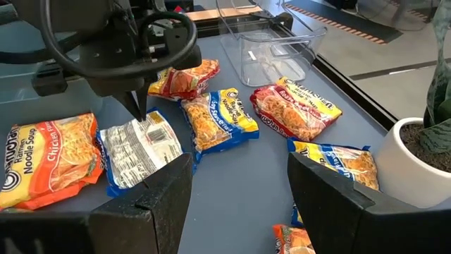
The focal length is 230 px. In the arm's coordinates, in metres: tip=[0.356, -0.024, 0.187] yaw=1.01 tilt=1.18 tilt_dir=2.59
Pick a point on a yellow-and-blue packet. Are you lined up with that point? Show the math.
Yellow-and-blue packet: at (224, 126)
Spot straight below the gripper: below the picture
Offset right in the picture ≈ -0.012 m
Offset up in the picture ≈ 0.183 m
Picture right, in the arm's axes = (cos(yaw), sin(yaw)) = (cos(1.01), sin(1.01)) = (0.532, 0.847)
Picture up, in the arm's axes = (-sin(yaw), cos(yaw)) = (-0.847, 0.532)
Move = offset right × picture right + offset up × picture up = -0.012 × (0.532, 0.847) + 0.183 × (-0.847, 0.532) = (-0.161, 0.087) m
New position = tip + move = (0.356, -0.024) + (-0.161, 0.087) = (0.195, 0.063) m
Length of the move = √((-0.161)² + 0.087²) = 0.183 m
Lined up (within 0.02 m)? 0.183 ≥ 0.02, so no
